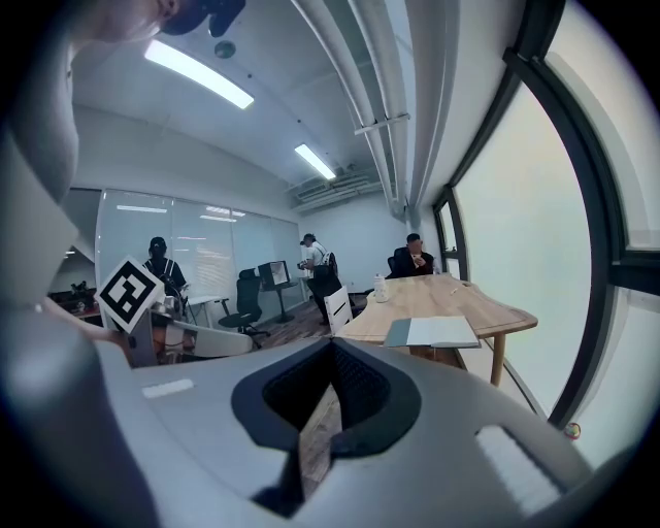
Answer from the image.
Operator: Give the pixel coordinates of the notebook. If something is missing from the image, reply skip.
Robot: (432, 331)
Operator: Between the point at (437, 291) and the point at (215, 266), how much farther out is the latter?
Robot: Close to 1.31 m.
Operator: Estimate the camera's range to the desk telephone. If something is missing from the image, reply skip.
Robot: skip
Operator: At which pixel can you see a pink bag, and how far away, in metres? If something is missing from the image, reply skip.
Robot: skip
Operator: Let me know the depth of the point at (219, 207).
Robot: The point at (219, 207) sits about 2.35 m away.
